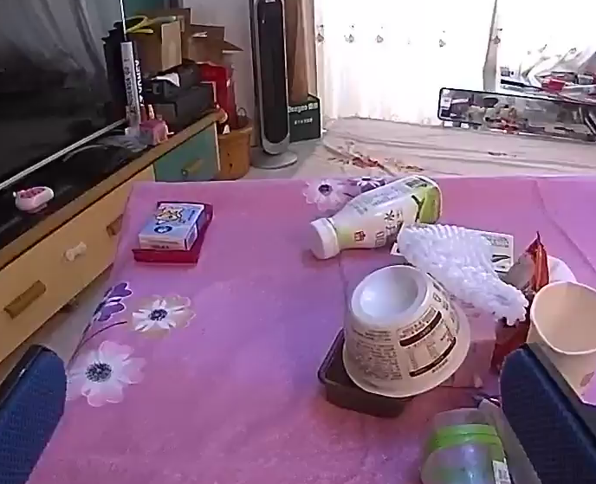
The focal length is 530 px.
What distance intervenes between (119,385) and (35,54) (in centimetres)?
162.1

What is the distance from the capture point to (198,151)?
2195 millimetres

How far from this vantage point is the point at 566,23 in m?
2.54

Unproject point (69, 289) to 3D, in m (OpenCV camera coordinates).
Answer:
(-0.697, 0.154, 1.530)

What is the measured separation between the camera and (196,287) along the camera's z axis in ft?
1.67

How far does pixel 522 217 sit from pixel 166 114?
1.74 meters

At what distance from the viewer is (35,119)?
1.66 m

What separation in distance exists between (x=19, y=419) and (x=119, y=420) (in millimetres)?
302

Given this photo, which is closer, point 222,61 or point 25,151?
point 25,151

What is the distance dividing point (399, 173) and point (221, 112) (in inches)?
34.42

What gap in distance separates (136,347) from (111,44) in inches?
73.81

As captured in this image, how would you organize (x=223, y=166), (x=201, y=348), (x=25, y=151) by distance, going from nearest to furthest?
(x=201, y=348) < (x=25, y=151) < (x=223, y=166)

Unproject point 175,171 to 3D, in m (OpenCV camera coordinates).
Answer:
(-0.478, -0.275, 2.033)

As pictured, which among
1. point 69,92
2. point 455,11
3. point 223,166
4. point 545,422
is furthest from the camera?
point 455,11

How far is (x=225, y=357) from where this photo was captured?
424 mm

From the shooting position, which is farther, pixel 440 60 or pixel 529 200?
pixel 440 60

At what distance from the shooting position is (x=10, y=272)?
4.232 feet

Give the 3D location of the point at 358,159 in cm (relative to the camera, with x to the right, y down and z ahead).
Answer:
(25.4, -34.3, 221.4)

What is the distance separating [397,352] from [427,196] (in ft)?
0.88

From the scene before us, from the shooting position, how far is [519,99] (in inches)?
100.23

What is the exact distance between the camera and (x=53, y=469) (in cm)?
31.6

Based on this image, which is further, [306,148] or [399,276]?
[306,148]

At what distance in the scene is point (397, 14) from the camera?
279.2cm
